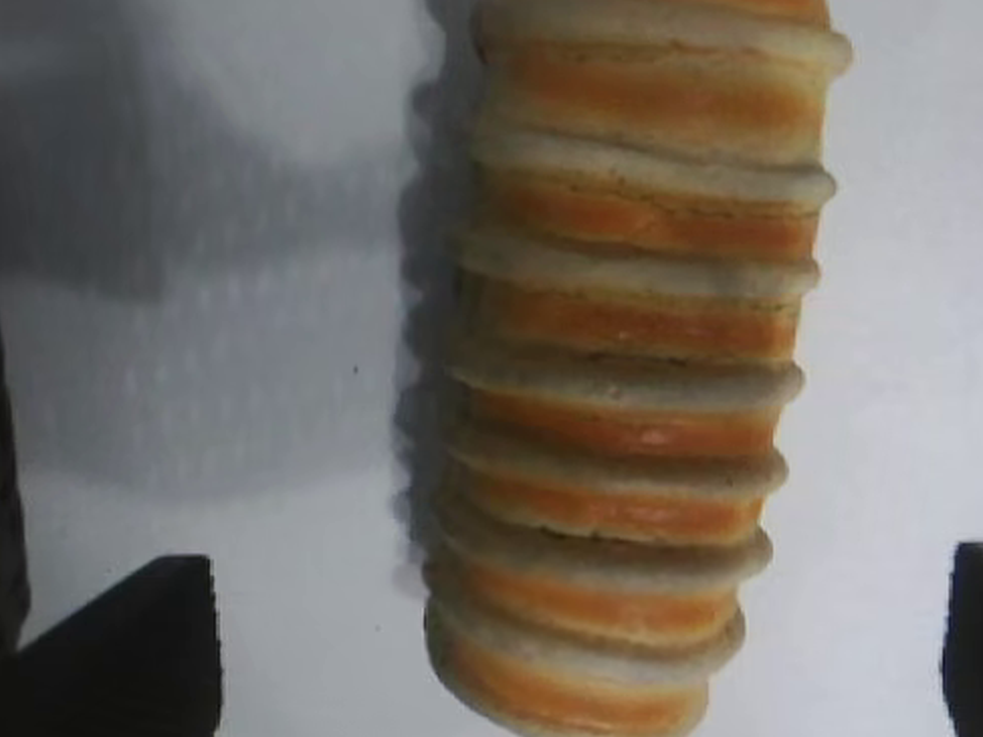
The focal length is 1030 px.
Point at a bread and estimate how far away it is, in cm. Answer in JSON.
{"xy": [661, 49], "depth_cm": 14.9}
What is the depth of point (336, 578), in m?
0.198
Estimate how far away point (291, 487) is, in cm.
19.4
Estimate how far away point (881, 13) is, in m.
0.191
